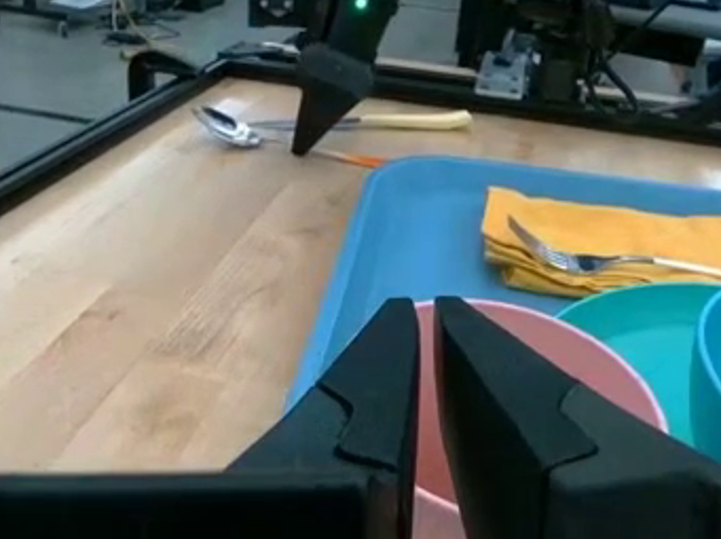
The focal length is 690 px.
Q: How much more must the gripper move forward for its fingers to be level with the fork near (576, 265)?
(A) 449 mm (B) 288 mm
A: B
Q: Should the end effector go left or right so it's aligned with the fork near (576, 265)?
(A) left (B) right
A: B
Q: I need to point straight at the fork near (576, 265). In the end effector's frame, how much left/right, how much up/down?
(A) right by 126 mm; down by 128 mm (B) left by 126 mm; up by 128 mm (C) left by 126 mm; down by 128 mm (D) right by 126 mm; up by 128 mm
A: A
